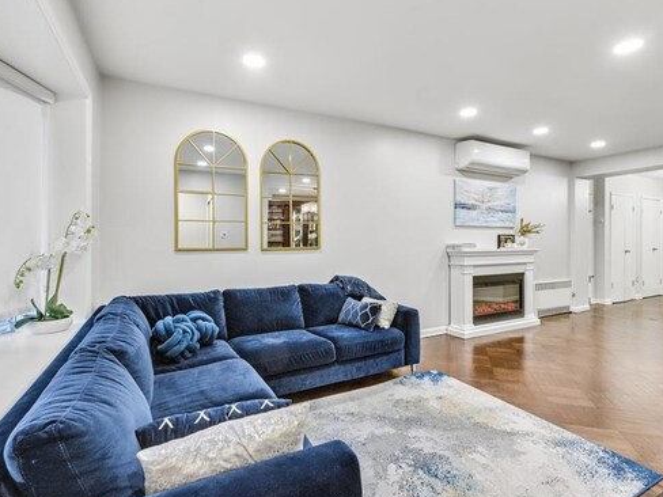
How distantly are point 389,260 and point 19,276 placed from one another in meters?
3.28

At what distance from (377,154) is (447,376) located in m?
2.50

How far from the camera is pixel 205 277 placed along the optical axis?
10.8ft

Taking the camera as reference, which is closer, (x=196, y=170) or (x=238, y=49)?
(x=238, y=49)

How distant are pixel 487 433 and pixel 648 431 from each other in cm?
108

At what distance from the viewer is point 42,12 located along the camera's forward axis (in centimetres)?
147

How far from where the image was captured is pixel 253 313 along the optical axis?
3034 millimetres

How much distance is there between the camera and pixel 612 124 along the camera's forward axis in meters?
3.95

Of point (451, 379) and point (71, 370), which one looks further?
point (451, 379)

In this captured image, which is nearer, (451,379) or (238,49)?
(238,49)

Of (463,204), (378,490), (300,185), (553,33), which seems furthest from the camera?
(463,204)

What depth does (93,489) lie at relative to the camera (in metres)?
0.86

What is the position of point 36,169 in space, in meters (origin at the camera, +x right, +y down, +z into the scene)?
(-1.75, -0.48, 2.15)

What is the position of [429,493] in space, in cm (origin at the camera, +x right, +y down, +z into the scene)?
(48, 118, 175)

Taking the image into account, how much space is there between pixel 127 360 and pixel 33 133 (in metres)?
1.56

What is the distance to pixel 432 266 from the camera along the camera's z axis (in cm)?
456

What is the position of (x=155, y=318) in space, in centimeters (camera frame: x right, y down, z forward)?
(-131, 52, 272)

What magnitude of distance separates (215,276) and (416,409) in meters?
2.04

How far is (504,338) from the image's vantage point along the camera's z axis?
4.45m

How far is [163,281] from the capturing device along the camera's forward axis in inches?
123

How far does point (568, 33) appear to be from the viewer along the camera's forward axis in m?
2.19

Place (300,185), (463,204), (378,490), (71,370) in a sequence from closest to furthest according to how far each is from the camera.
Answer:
(71,370) → (378,490) → (300,185) → (463,204)

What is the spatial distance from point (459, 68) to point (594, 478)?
2751mm
